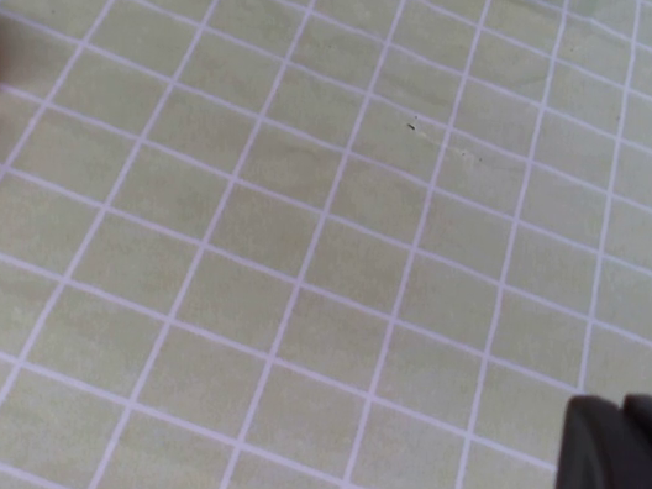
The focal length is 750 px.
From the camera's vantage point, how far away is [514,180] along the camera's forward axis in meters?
0.422

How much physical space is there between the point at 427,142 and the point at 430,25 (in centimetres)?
8.5

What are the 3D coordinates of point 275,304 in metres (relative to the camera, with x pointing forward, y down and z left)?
(0.358, 0.029, 0.024)

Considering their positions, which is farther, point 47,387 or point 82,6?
point 82,6

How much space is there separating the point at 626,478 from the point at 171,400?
0.263 meters

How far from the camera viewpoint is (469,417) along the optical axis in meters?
0.357

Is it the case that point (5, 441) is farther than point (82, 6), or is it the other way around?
point (82, 6)

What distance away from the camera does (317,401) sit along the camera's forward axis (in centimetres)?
34.3

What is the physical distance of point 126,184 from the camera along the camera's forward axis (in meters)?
0.366

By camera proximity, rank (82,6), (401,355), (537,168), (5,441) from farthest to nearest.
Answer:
(537,168) → (82,6) → (401,355) → (5,441)

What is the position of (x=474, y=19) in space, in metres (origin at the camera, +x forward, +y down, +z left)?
(0.468, -0.140, -0.092)

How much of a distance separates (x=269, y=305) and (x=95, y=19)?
18.3cm

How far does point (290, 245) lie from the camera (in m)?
0.373

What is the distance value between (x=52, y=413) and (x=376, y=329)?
0.494 ft

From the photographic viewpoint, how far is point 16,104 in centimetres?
37.1

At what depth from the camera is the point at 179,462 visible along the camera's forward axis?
319 millimetres

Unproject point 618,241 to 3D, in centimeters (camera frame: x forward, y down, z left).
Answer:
(42.1, -0.2, -16.3)

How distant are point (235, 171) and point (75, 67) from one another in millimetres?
98

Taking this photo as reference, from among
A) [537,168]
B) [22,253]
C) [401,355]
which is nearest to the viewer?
[22,253]

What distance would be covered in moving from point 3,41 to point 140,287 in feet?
0.493

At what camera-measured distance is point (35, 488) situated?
302 mm

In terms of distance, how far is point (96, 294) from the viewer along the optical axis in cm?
34.0

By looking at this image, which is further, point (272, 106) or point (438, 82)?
point (438, 82)
